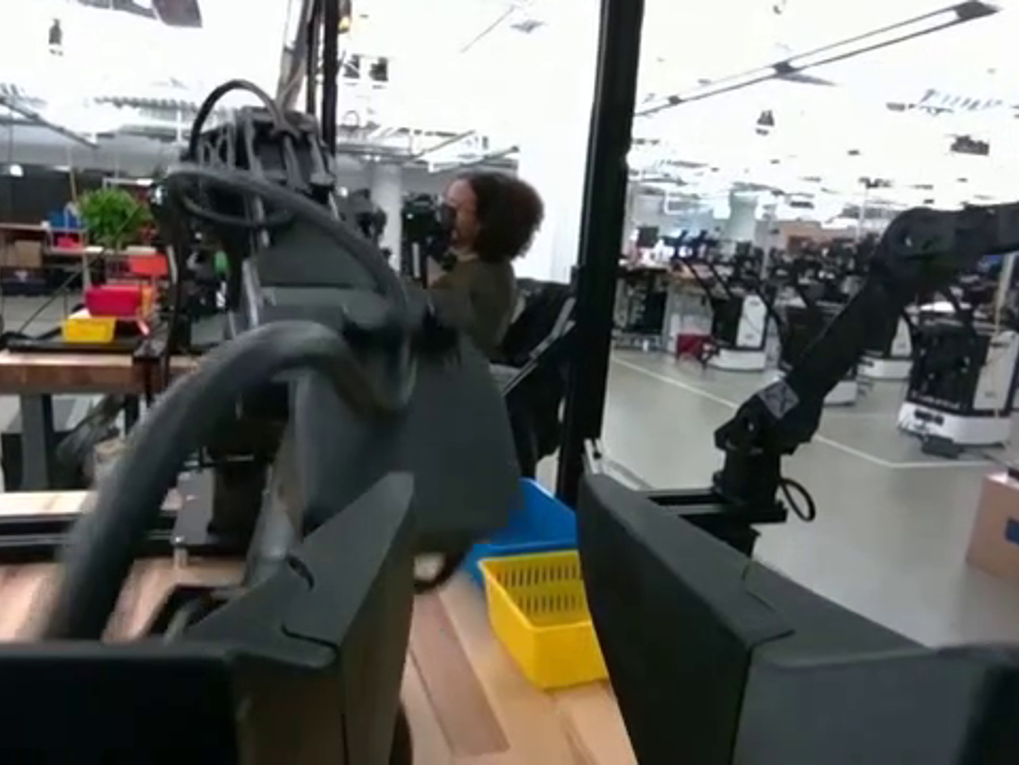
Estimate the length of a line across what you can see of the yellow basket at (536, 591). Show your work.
Physical span: about 10.1 cm
Edge pixels: (526, 555), (558, 688)
Span in pixels = sqrt((558 - 526)^2 + (688 - 555)^2) = 137 px
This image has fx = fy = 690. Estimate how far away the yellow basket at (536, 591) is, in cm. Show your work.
Distance = focal length * physical span / span in pixels = 690 * 10.1 / 137 = 50.9 cm
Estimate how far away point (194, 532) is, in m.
0.673
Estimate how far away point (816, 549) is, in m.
2.903
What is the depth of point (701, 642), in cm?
6.7
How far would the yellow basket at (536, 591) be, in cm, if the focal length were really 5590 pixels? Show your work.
Distance = focal length * physical span / span in pixels = 5590 * 10.1 / 137 = 412.1 cm
